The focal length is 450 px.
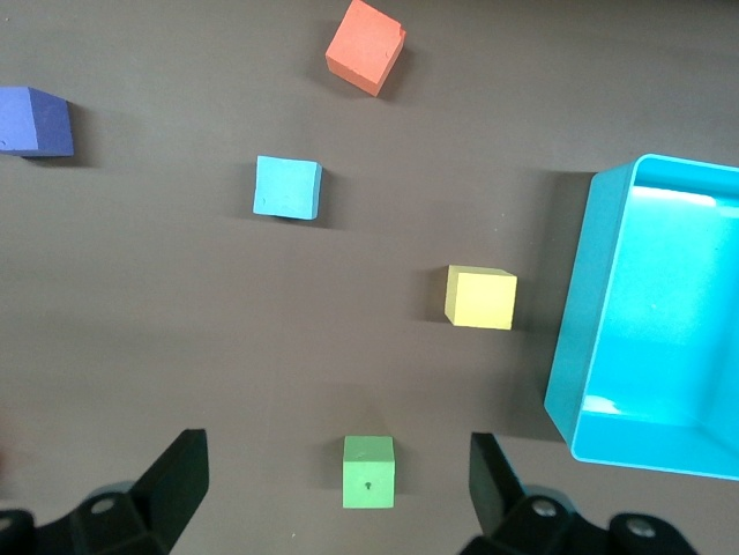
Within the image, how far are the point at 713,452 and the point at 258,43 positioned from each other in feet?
2.301

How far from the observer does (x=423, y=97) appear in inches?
20.09

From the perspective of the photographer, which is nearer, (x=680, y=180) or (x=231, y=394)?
(x=680, y=180)

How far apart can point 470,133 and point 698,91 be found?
10.61 inches

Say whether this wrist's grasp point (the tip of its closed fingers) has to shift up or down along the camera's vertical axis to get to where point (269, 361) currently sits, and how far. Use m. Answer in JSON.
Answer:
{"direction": "down", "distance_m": 0.043}

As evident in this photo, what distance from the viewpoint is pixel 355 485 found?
522mm

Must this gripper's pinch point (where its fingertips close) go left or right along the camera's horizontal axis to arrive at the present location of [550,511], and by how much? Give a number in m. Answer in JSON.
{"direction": "right", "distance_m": 0.051}

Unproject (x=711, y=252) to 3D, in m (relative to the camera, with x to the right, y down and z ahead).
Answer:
(0.415, -0.033, 0.541)

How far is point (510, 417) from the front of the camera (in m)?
0.578

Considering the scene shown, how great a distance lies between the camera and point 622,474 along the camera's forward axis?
1.951ft

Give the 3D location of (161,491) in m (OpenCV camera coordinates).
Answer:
(-0.056, 0.056, 0.116)

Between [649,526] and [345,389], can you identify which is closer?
[649,526]

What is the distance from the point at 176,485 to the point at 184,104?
1.594ft

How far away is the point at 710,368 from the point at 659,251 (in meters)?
0.170

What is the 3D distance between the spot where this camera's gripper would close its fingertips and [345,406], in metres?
0.420

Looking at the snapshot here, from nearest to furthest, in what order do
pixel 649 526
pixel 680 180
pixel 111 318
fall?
pixel 649 526 → pixel 680 180 → pixel 111 318

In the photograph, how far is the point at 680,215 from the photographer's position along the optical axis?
53.4 cm

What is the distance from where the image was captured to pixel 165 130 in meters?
0.510

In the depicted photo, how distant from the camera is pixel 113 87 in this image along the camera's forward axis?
501mm

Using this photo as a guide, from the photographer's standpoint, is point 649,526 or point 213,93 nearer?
point 649,526

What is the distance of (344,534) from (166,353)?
33.8 centimetres

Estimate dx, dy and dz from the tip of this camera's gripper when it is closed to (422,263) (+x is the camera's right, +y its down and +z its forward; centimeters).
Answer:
(7.1, -7.9, 37.8)

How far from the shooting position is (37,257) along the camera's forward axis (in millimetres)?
531

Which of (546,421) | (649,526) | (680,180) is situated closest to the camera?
(649,526)

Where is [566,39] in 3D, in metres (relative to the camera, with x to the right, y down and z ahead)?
(0.220, -0.272, 0.503)

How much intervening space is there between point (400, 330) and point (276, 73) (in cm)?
33.2

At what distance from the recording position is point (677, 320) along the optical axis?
1.821 feet
